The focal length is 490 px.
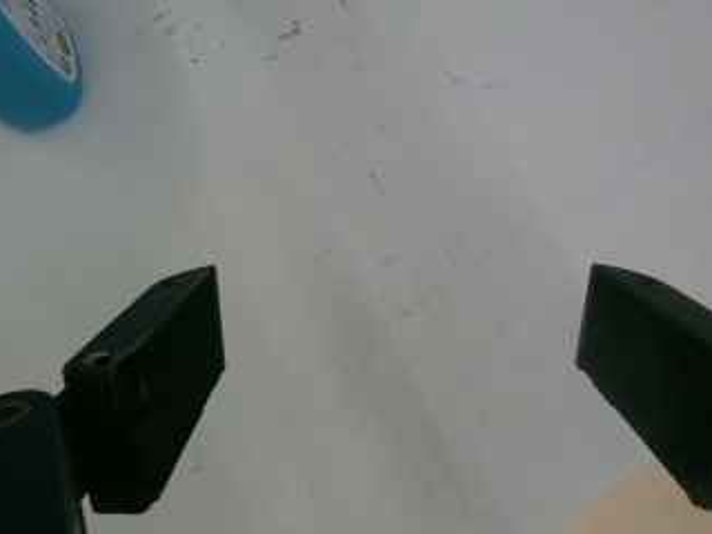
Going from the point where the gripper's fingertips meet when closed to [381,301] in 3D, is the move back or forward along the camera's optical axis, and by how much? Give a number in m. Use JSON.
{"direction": "forward", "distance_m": 0.121}

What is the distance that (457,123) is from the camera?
253mm

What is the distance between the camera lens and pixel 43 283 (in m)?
0.229

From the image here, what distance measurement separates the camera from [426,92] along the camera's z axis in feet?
0.839

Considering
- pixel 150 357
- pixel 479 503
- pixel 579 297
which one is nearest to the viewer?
pixel 150 357

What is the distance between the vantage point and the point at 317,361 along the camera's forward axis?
227 millimetres

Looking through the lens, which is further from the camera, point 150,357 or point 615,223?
point 615,223

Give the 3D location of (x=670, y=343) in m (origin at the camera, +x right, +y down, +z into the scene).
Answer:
(0.048, 0.012, 0.073)

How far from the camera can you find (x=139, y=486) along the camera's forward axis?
69 millimetres

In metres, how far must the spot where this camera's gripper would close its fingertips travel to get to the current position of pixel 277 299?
0.128

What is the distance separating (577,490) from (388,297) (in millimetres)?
124

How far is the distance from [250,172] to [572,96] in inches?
6.93

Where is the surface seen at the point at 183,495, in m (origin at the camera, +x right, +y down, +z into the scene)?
(-0.076, 0.101, 0.214)

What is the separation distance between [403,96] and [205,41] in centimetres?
11.0

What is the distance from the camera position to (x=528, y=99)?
0.257 m

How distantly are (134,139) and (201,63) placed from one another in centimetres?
5.3

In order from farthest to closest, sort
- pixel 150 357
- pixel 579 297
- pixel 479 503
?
pixel 579 297
pixel 479 503
pixel 150 357

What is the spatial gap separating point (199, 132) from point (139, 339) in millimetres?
201

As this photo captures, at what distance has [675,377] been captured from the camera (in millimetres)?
73

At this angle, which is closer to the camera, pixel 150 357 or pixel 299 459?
pixel 150 357

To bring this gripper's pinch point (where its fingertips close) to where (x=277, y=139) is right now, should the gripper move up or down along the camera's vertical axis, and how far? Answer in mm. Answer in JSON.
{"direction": "up", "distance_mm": 72}

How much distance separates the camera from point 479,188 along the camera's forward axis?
0.808 ft

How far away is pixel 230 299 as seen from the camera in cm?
23.1

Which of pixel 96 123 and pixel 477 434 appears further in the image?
pixel 96 123

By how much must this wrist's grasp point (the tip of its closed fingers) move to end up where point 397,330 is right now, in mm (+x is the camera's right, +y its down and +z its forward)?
(10, 24, 119)

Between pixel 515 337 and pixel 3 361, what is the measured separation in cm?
24.0

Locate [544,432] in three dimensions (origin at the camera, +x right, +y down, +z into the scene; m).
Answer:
(0.088, 0.077, 0.225)
